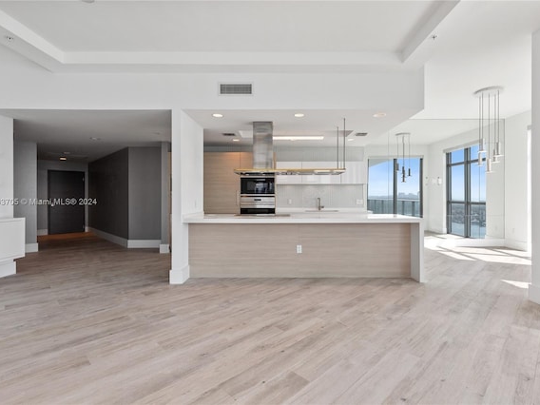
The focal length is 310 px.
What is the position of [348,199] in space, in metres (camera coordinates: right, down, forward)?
(1.99, -0.08, 7.77)

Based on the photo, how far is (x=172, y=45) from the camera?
3742mm

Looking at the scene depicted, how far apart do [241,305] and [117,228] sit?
6.30 meters

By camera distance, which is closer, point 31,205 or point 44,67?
point 44,67

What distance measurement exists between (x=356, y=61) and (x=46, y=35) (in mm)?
3618

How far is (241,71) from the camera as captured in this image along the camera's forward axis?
4123 millimetres

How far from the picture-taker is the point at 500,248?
675cm

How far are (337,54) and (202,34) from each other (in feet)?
5.44

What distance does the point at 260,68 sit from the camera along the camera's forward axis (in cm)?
404

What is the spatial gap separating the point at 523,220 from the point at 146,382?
7617mm

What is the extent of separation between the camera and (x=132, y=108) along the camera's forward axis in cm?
426

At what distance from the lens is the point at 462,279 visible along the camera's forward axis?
13.9 ft

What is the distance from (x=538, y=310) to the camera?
120 inches

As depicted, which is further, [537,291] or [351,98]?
[351,98]

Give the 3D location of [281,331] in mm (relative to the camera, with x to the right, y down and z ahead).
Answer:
(104, 1103, 2646)

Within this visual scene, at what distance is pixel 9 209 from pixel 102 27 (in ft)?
11.0

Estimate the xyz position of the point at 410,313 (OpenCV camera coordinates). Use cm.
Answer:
(139, 109, 301)

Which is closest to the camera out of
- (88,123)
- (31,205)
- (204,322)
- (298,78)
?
(204,322)

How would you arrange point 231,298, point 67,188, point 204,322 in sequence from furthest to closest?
1. point 67,188
2. point 231,298
3. point 204,322

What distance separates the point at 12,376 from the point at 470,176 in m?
8.58

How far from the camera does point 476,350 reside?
7.38ft

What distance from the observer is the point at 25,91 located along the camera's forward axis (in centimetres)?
428

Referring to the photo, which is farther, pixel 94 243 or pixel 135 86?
pixel 94 243
